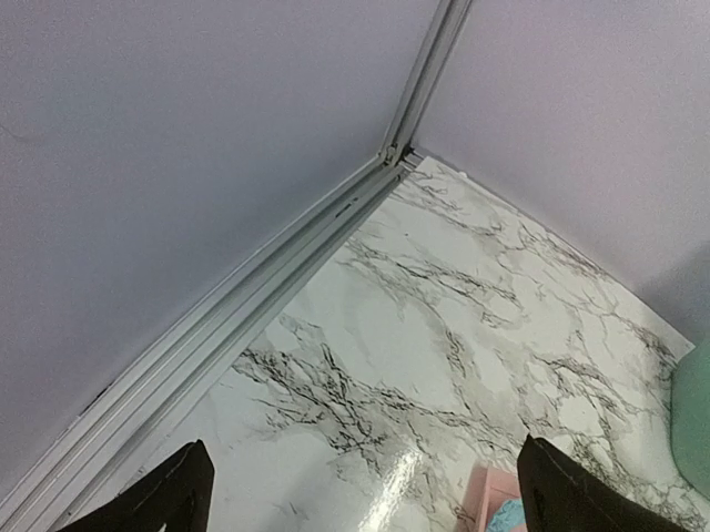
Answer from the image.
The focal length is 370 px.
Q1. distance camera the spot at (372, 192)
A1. 401 mm.

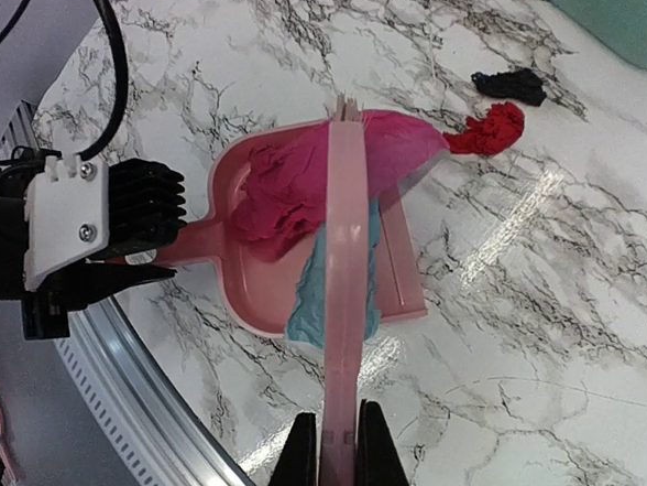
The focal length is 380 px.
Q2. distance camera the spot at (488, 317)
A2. 230 mm.

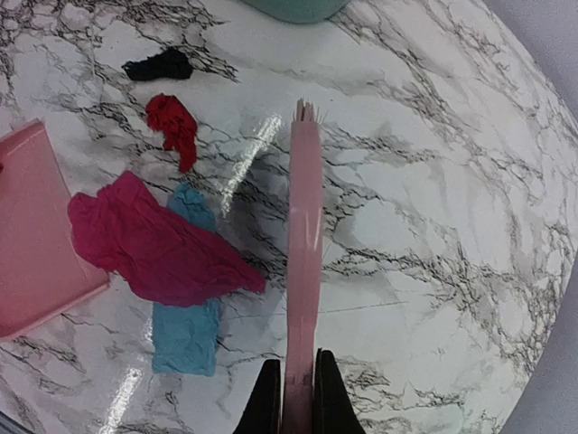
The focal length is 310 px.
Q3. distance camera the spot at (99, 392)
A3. 203 mm.

